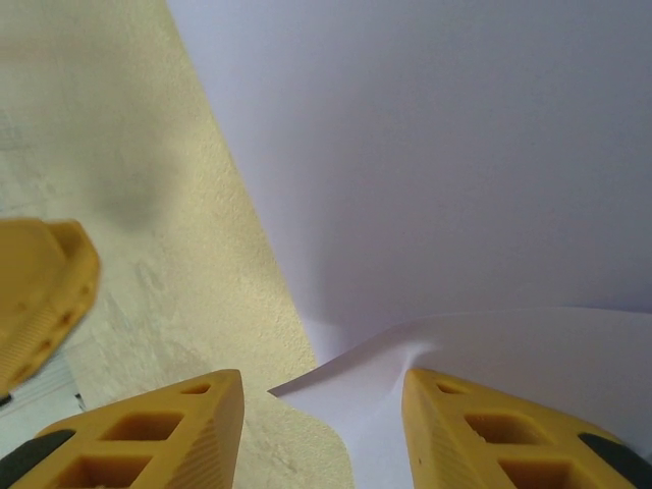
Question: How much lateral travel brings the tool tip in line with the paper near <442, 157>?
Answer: Right by 2.0 centimetres.

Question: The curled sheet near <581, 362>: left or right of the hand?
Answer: Right.

